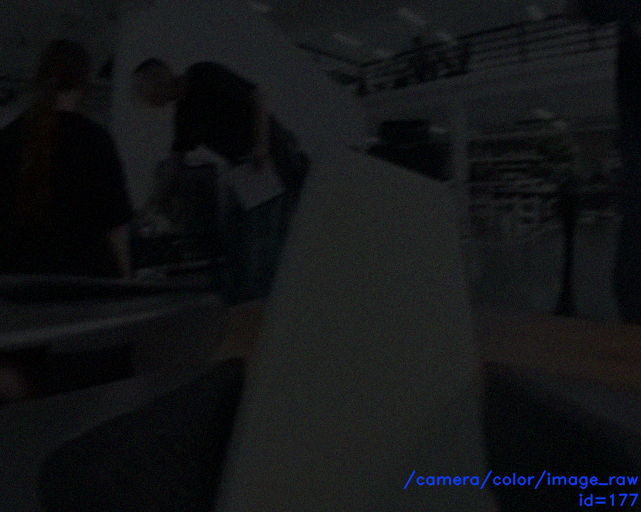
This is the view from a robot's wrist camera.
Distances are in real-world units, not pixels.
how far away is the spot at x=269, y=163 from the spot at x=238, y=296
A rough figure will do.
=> 0.74 metres
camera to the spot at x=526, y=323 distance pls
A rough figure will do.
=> 0.74 metres
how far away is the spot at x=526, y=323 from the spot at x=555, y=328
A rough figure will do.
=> 0.06 metres
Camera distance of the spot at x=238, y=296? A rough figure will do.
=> 2.04 metres
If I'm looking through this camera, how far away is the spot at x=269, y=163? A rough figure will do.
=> 1.78 metres
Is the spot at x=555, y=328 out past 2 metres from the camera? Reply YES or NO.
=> NO
